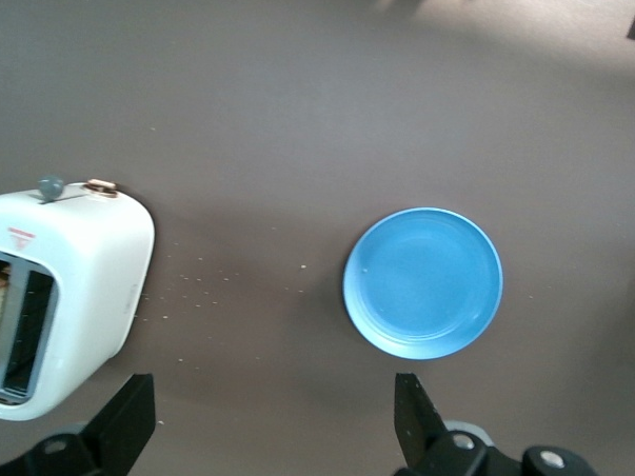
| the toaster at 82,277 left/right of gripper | Left |
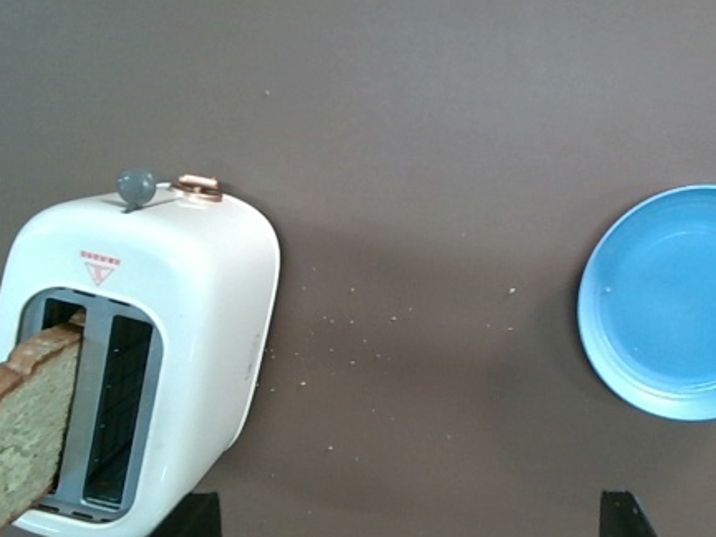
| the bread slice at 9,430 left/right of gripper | Left |
